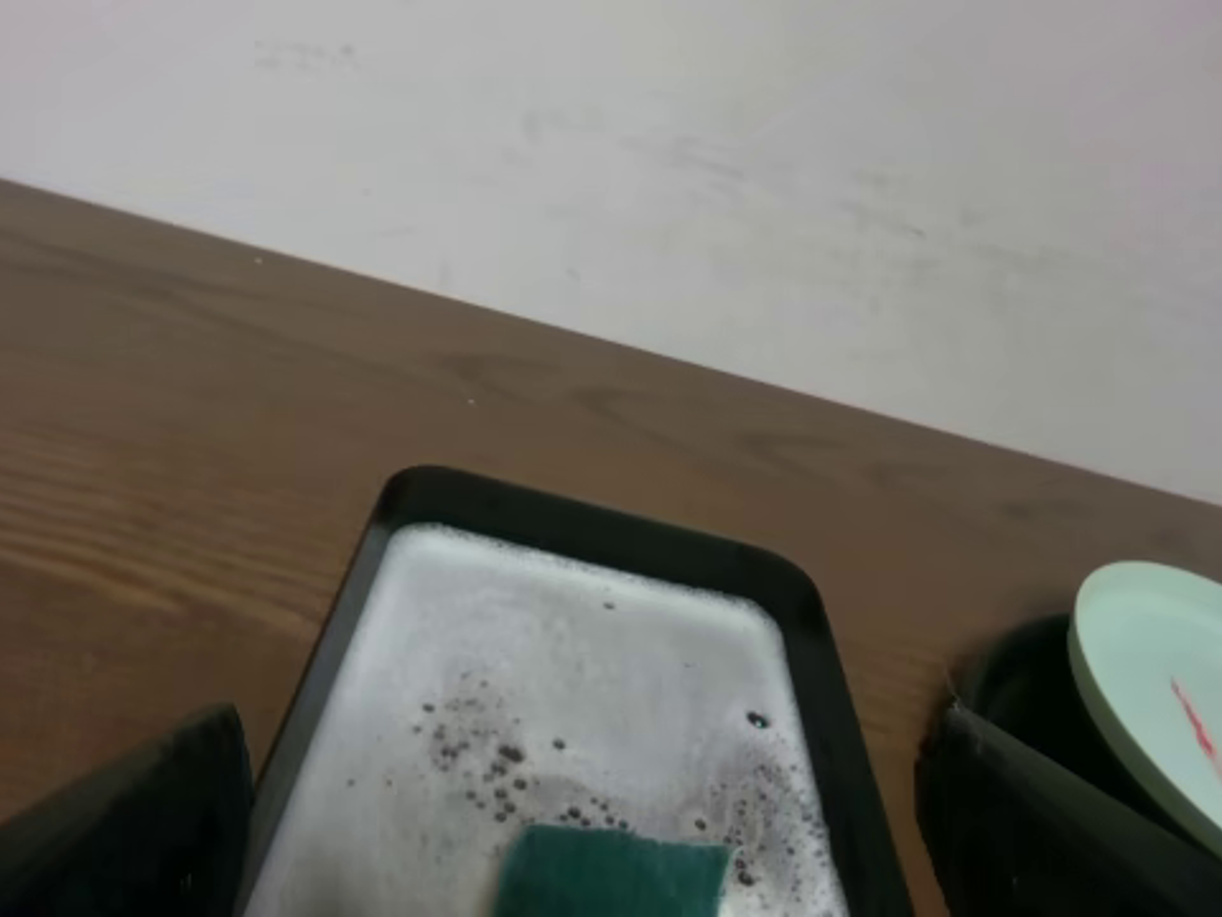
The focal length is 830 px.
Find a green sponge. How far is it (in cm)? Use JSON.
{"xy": [576, 874], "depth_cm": 22.5}
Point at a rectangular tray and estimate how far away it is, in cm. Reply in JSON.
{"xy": [589, 676], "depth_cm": 31.1}
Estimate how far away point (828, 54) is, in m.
0.50
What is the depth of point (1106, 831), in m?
0.07
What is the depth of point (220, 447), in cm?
38.1
